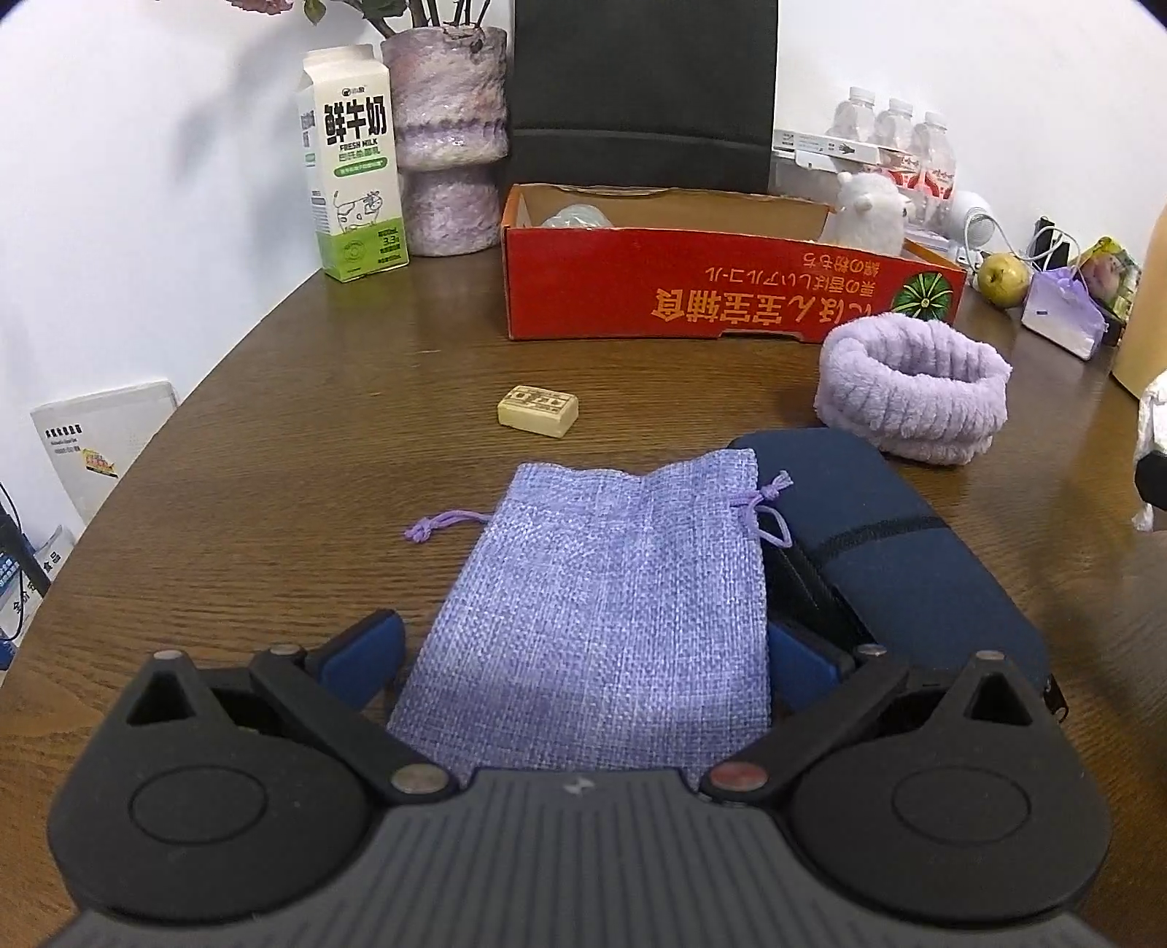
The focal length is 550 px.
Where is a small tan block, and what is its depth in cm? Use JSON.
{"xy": [538, 410], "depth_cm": 23.6}
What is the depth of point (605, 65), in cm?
39.2
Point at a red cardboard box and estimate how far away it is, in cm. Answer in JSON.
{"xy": [723, 285], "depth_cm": 30.2}
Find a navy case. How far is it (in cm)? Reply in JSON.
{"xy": [912, 569], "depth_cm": 13.5}
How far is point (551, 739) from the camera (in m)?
0.121
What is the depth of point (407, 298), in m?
0.394
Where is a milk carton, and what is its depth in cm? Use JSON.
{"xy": [354, 165], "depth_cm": 38.8}
